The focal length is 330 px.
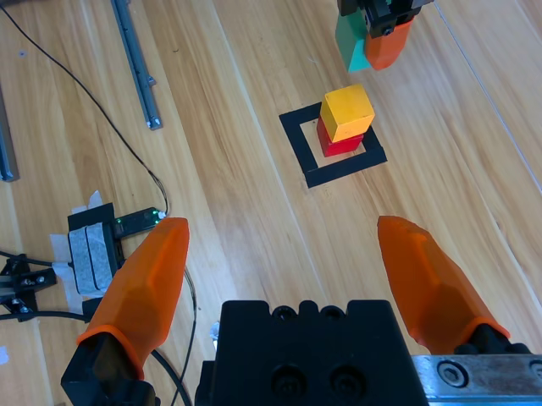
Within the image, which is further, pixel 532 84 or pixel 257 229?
pixel 532 84

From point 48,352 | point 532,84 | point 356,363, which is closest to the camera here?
point 356,363

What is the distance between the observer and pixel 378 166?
0.400 metres

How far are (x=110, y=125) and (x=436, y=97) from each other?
41.5cm

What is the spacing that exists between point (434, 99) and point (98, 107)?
0.430m

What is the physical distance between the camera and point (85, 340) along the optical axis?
83 mm

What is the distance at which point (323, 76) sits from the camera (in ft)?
1.403

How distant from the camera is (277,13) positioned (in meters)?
0.449

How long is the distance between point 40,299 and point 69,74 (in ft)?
0.944

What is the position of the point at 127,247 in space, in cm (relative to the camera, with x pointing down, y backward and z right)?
(4.4, -38.6, -16.8)

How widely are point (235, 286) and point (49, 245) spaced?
0.227 m

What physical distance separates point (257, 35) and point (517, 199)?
38.5 centimetres

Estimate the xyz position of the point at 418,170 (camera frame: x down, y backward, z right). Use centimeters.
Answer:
(-4.8, -39.8, 17.8)

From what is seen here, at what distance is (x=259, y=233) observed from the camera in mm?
387

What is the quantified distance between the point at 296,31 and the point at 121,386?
46.5 cm

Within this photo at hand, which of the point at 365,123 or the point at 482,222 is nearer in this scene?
the point at 365,123

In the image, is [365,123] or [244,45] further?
[244,45]

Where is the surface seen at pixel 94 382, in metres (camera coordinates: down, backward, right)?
(0.039, -0.074, -0.040)

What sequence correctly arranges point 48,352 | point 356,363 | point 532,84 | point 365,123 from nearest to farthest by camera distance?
point 356,363 < point 365,123 < point 48,352 < point 532,84

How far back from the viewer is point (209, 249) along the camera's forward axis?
384mm

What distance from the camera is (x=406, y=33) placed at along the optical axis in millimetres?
232

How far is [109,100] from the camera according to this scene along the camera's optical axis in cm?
42.7

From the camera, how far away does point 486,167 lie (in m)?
0.396
